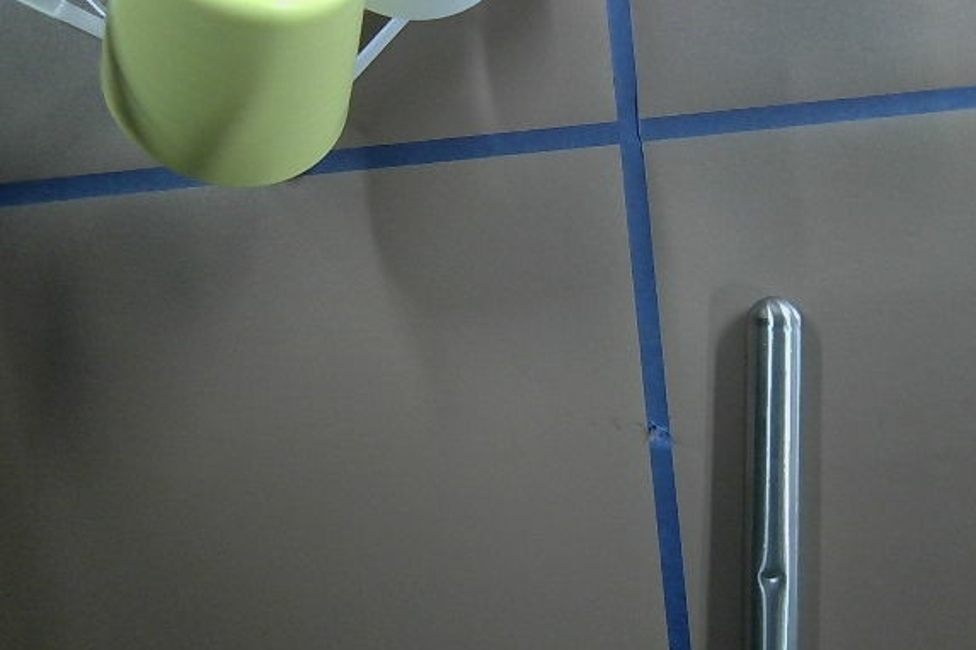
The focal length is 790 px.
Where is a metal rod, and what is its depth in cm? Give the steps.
Position in the image: (774, 319)
Edge pixels: (750, 495), (798, 495)
Apparent size = 798 - 750 = 48 px
Real size ≈ 2.0 cm
Distance = focal length · real size / apparent size = 790 · 2.0 / 48 = 32.9 cm
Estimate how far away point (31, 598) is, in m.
0.35
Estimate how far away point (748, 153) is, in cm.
34.5
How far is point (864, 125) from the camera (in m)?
0.35
